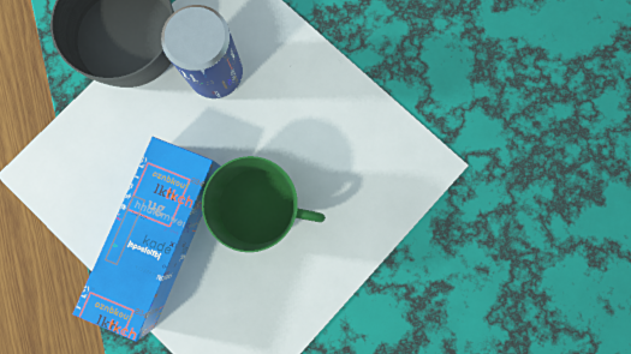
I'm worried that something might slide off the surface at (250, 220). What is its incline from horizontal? Approximately 0 deg.
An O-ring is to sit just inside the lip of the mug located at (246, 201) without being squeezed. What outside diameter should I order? Approximately 92 mm.
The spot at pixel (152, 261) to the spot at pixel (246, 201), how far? Approximately 126 mm.
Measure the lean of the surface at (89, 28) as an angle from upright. Approximately 90 deg.
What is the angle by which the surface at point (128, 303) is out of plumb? Approximately 90 deg.
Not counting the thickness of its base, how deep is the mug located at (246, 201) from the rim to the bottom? Approximately 79 mm.
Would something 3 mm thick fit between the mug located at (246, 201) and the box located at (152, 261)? Yes.
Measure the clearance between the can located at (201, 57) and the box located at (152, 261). Approximately 68 mm.
